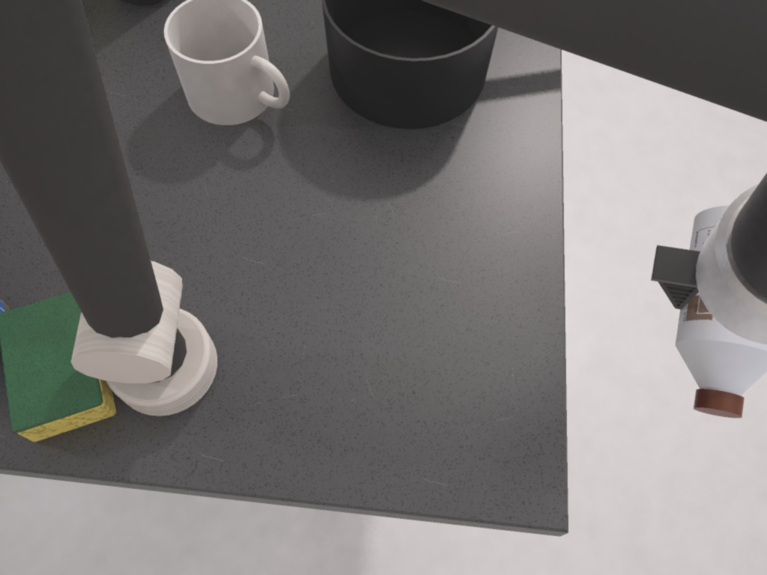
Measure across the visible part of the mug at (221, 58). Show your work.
True span ≈ 8.7 cm
Endpoints: (178, 76), (264, 42)
Apparent span = sqrt((264 - 178)^2 + (76 - 42)^2) = 92 px
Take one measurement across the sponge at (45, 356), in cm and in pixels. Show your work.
True span ≈ 10.8 cm
Endpoints: (29, 304), (68, 431)
Apparent span = sqrt((68 - 29)^2 + (431 - 304)^2) = 133 px
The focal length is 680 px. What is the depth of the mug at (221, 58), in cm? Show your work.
Distance from the camera = focal length * true span / apparent span = 680 * 8.7 / 92 = 64.3 cm
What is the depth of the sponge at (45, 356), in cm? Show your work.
Distance from the camera = focal length * true span / apparent span = 680 * 10.8 / 133 = 55.2 cm
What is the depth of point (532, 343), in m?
0.578
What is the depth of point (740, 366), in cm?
44.4
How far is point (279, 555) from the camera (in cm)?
125.6
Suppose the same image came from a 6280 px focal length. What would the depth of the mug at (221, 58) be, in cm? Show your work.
Distance from the camera = focal length * true span / apparent span = 6280 * 8.7 / 92 = 593.9 cm
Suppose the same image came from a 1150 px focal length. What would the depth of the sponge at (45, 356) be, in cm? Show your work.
Distance from the camera = focal length * true span / apparent span = 1150 * 10.8 / 133 = 93.4 cm
